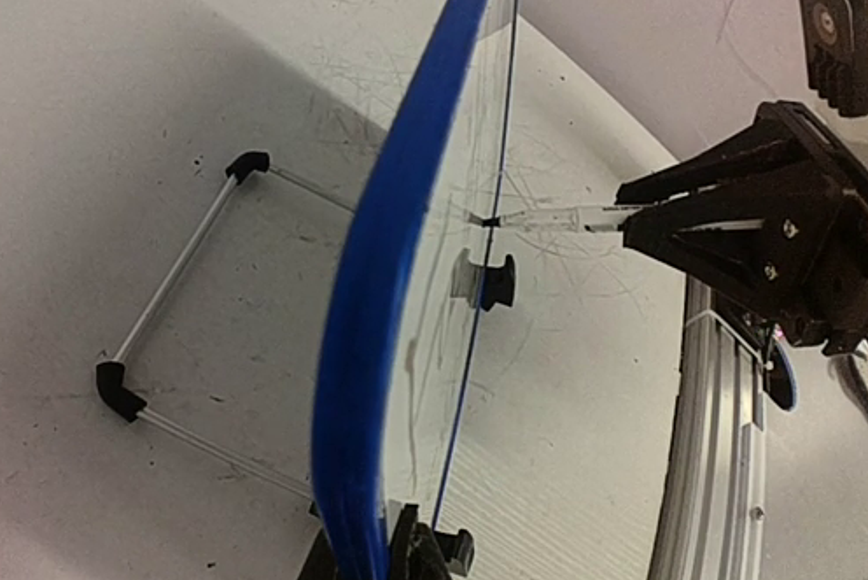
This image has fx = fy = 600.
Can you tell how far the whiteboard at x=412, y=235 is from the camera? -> The depth is 5.3 cm.
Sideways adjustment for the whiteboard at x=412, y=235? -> Estimate: 0.3 cm to the right.
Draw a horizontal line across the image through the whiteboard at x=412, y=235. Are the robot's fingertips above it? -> No.
